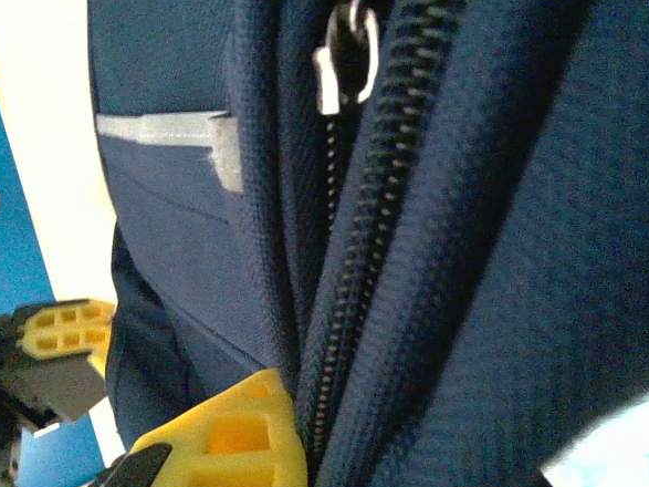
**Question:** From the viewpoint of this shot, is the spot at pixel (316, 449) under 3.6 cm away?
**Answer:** No

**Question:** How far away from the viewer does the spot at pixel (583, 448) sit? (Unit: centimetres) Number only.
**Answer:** 15.7

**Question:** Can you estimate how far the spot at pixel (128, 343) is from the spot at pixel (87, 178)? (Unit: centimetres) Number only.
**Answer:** 50.6

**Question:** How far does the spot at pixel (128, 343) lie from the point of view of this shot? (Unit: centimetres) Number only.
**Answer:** 24.8

